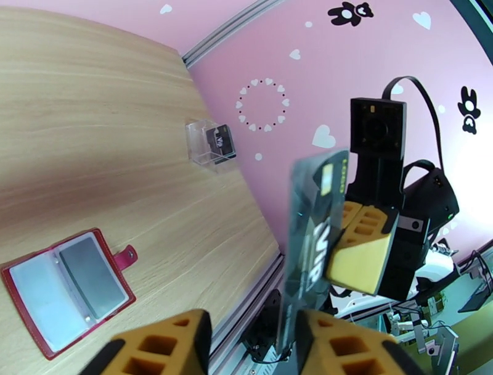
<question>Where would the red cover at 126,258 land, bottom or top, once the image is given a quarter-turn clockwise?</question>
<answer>top</answer>
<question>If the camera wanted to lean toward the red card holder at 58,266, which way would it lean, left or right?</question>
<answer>left</answer>
